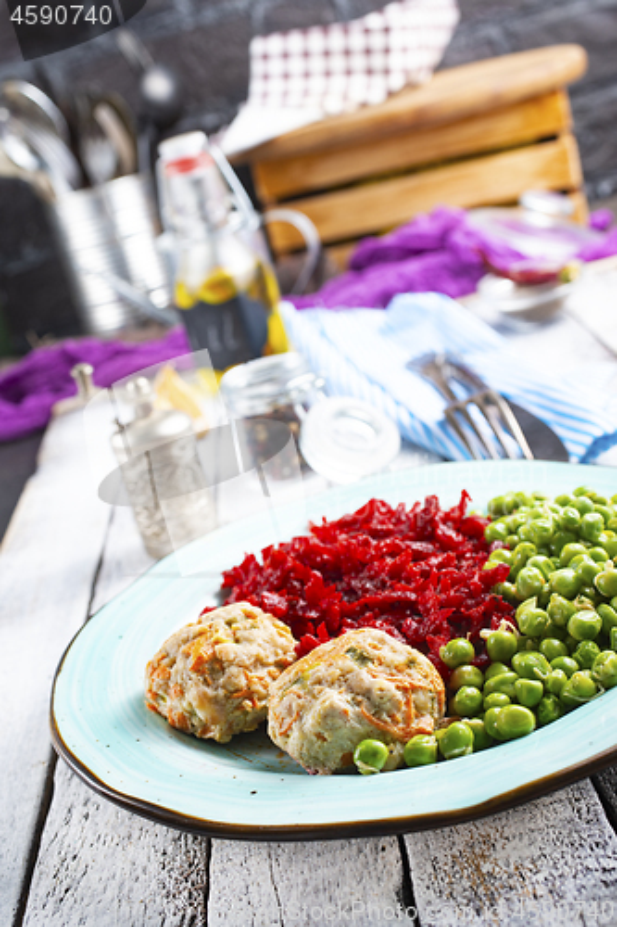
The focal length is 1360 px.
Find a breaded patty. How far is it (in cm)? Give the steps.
Pixel: (354, 699)
Edges: (269, 725), (440, 675)
Span in pixels = √((440 − 269)² + (725 − 675)²) = 178 px
Physical span ≈ 6.5 cm
Distance from the camera = focal length × physical span ÷ span in pixels = 1360 × 6.5 ÷ 178 = 49.7 cm
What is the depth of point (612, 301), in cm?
83.3
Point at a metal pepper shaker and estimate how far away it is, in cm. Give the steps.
Pixel: (162, 473)
Edges: (138, 377), (180, 546)
Span in pixels = √((180 − 138)² + (546 − 377)²) = 174 px
Physical span ≈ 8.4 cm
Distance from the camera = focal length × physical span ÷ span in pixels = 1360 × 8.4 ÷ 174 = 65.7 cm
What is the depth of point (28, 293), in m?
1.382
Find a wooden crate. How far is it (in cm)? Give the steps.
Pixel: (428, 149)
Edges: (262, 201), (569, 108)
Span in pixels = √((569 − 262)² + (201 − 108)²) = 321 px
Physical span ≈ 26.6 cm
Distance from the camera = focal length × physical span ÷ span in pixels = 1360 × 26.6 ÷ 321 = 112.7 cm
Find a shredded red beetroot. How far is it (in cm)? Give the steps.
Pixel: (380, 577)
Edges: (225, 581), (506, 573)
Span in pixels = √((506 − 225)² + (581 − 573)²) = 281 px
Physical span ≈ 11.8 cm
Distance from the camera = focal length × physical span ÷ span in pixels = 1360 × 11.8 ÷ 281 = 57.1 cm
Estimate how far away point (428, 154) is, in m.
1.135
